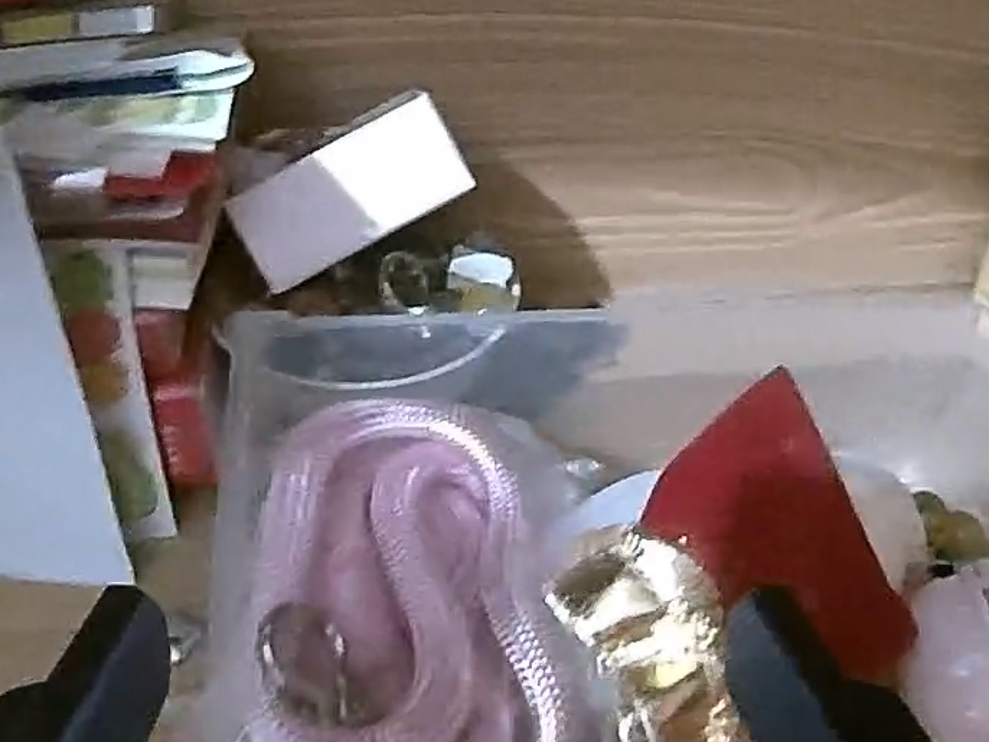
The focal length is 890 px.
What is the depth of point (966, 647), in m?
0.18
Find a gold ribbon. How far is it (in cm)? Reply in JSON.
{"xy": [665, 649], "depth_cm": 14.6}
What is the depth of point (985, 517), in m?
0.28
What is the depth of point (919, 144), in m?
0.36
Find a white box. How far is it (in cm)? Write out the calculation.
Pixel: (348, 188)
Endpoints: (247, 247), (448, 135)
Span in pixels = √((448 - 247)² + (247 - 135)²) = 230 px
Real span ≈ 7.0 cm
Distance = focal length × real span / span in pixels = 890 × 7.0 / 230 = 27.1 cm
